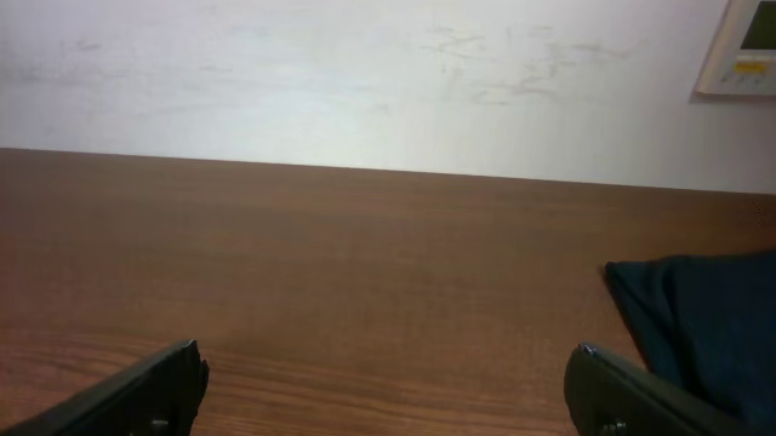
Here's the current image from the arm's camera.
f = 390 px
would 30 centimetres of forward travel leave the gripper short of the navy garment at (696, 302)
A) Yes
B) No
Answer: B
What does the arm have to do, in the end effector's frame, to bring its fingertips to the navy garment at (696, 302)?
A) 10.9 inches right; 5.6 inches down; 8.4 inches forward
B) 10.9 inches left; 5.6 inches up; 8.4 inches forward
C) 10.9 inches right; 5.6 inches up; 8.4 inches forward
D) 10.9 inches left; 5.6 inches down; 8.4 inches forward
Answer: A
